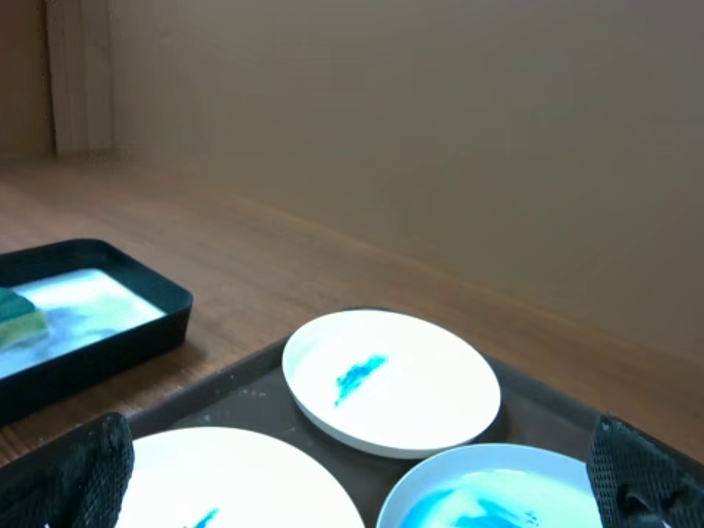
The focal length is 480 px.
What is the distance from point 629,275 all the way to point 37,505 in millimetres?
598

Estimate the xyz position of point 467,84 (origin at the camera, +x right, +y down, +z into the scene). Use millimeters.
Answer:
(144, -224, 588)

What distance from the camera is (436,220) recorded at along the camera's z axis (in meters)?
0.66

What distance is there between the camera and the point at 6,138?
32.89 inches

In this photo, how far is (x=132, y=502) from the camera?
273mm

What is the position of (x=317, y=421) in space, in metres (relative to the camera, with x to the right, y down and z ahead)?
(-0.025, 0.116, 0.351)

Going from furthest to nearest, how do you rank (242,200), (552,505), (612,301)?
(242,200) > (612,301) > (552,505)

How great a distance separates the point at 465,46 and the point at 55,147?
2.550ft

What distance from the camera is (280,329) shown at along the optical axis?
0.48 m

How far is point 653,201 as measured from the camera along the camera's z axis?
509 mm

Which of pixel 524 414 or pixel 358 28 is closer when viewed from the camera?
pixel 524 414

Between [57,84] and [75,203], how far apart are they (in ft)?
1.09

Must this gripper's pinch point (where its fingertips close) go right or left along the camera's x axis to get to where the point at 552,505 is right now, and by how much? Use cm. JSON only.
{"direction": "right", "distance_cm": 13.1}

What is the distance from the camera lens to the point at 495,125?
1.912 feet

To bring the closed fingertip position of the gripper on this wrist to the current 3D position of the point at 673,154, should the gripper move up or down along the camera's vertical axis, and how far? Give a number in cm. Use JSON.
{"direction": "up", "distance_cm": 14.9}

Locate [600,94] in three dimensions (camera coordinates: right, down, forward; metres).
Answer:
(0.272, -0.185, 0.511)

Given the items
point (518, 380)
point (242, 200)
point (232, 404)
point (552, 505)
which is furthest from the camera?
point (242, 200)

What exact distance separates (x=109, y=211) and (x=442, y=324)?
495mm

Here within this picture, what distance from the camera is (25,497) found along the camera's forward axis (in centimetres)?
6.7

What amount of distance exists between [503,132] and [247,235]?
37.1 cm

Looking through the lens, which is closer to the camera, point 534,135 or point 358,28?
point 534,135

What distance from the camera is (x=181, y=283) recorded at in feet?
1.74

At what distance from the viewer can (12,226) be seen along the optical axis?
1.957 feet

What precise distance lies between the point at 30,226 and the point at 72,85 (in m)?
0.43

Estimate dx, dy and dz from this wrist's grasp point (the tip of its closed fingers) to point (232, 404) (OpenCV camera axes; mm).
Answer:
(-93, 73, 273)

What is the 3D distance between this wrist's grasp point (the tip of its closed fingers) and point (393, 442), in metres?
0.28

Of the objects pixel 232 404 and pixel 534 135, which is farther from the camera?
pixel 534 135
